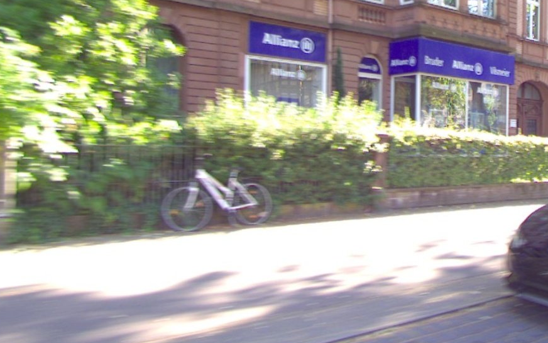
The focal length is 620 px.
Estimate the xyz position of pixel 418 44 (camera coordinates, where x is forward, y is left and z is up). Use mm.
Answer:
(18513, -4404, 3713)

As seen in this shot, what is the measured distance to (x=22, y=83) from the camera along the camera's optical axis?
32.7ft

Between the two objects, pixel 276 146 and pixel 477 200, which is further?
pixel 477 200

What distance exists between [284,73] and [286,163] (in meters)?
7.66

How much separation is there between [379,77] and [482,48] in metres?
3.77

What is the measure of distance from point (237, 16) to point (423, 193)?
24.3 ft

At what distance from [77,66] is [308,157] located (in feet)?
12.6

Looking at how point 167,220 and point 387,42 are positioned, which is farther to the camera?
point 387,42

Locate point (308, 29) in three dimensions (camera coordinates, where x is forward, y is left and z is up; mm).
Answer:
(18291, -1027, 3988)

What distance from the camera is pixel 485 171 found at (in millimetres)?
13620

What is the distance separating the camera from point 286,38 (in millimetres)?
17894

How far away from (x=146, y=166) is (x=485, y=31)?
14917 mm

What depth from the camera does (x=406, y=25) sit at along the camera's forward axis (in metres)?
19.3

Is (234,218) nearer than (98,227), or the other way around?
(98,227)

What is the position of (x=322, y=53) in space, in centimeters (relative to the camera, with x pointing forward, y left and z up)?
(1855, -146, 337)

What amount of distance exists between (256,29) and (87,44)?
7900 millimetres

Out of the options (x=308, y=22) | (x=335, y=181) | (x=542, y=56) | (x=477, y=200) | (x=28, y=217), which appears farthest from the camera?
(x=542, y=56)

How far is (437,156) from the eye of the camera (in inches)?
505

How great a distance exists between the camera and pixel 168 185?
36.6ft

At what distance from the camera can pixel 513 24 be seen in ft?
76.1

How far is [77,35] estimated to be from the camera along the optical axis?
10042 mm

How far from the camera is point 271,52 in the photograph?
17666 mm

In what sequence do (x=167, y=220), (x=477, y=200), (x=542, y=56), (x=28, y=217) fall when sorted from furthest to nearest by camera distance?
1. (x=542, y=56)
2. (x=477, y=200)
3. (x=167, y=220)
4. (x=28, y=217)
